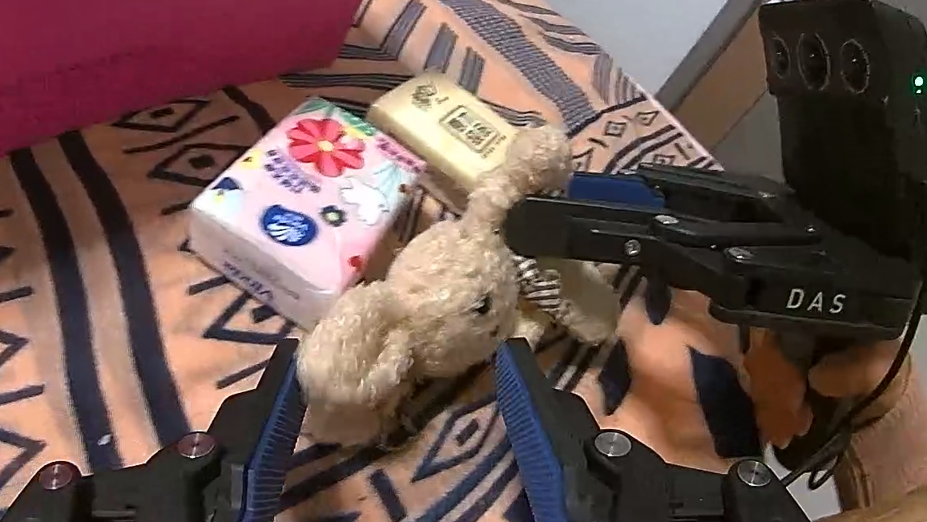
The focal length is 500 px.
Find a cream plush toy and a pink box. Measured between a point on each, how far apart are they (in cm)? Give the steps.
Cream plush toy: at (443, 305), depth: about 12.5 cm
Pink box: at (292, 222), depth: about 14.2 cm
Offset across the image: about 4.8 cm
Depth offset = 14.2 - 12.5 = 1.7 cm
Total distance = sqrt(offset across the image^2 + depth offset^2) = sqrt(4.8^2 + 1.7^2) = 5.1 cm
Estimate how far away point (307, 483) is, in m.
0.12
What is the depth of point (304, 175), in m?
0.15
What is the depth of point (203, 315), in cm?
14.0
